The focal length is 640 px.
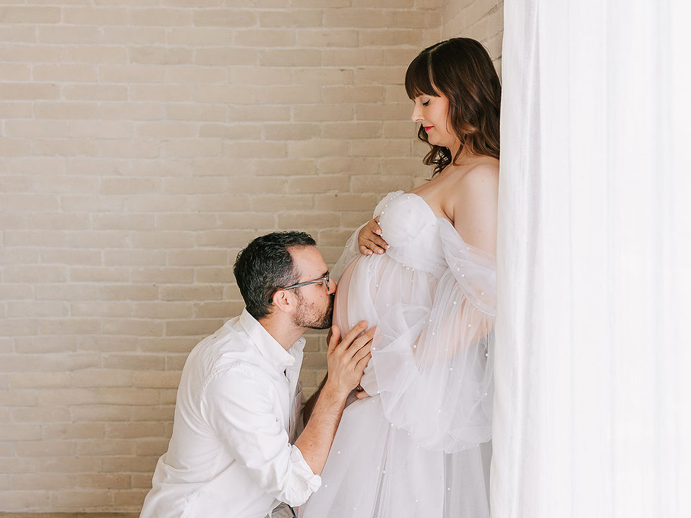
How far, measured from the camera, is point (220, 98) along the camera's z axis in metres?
2.89

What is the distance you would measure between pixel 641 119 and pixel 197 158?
7.27 feet

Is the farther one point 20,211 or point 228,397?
point 20,211

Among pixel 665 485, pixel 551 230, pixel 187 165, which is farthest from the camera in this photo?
pixel 187 165

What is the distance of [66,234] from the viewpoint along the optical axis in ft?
9.64

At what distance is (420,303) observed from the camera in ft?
5.85

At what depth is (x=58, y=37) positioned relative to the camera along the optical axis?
113 inches

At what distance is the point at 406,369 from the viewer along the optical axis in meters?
1.67

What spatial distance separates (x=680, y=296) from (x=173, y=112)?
2421 millimetres

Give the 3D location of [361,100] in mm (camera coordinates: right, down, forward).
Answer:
(72, -722, 2923)

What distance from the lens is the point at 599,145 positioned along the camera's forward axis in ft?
3.84

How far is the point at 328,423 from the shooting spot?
182 centimetres

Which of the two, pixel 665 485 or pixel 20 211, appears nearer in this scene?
pixel 665 485

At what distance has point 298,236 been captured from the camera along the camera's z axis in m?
1.97

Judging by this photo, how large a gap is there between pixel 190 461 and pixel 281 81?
173 centimetres

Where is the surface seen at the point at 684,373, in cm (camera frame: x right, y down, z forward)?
(51, 17, 97)

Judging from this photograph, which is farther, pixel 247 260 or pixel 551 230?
pixel 247 260

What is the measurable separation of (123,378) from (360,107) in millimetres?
1662

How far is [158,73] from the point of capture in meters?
2.88

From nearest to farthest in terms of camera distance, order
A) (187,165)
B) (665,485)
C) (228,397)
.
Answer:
1. (665,485)
2. (228,397)
3. (187,165)

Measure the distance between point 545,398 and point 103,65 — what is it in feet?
8.04

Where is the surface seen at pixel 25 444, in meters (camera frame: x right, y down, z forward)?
(-1.50, 0.87, 3.02)

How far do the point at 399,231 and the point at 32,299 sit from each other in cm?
200
